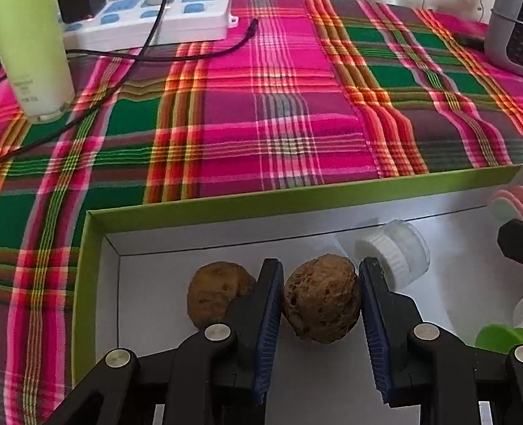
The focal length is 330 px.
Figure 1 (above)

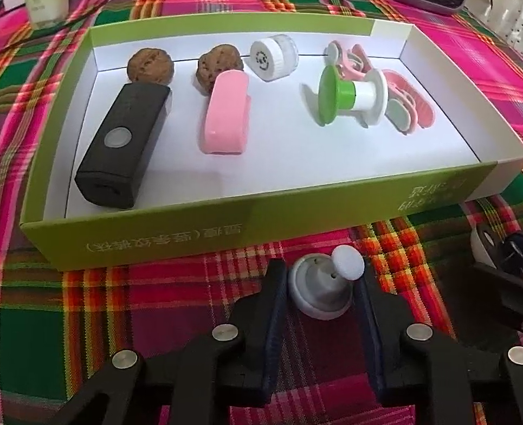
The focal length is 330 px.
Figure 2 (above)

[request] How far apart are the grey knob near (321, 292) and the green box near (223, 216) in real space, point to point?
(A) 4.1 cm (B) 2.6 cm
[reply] (A) 4.1 cm
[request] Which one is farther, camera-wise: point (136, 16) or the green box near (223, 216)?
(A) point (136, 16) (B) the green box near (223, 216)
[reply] (A) point (136, 16)
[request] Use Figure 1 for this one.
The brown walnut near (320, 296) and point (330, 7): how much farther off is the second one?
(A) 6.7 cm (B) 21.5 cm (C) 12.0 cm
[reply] (B) 21.5 cm
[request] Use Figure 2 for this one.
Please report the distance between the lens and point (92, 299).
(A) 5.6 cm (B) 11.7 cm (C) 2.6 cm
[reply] (B) 11.7 cm
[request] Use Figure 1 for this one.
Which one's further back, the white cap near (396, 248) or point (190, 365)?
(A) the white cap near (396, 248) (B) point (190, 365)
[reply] (A) the white cap near (396, 248)
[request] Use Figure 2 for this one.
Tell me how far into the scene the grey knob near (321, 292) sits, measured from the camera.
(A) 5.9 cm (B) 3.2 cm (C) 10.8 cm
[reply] (C) 10.8 cm
